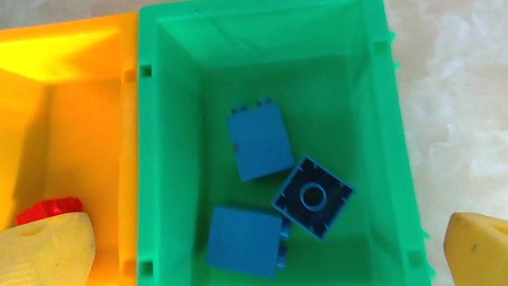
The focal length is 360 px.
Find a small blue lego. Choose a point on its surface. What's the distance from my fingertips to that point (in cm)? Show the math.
Where the fingertips would meet: pixel (270, 232), depth: about 9.3 cm
Small blue lego: pixel (313, 197), depth: about 18.8 cm
Forward = object depth - fingertip depth = 18.8 - 9.3 = 9.5 cm
Right of the fingertips: about 2.3 cm
Down from the fingertips: about 1.7 cm
Straight-line distance = sqrt(forward^2 + right^2 + down^2) = sqrt(9.5^2 + 2.3^2 + 1.7^2) = 9.9 cm
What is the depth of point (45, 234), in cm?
7.7
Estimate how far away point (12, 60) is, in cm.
21.5
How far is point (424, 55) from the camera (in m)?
0.236
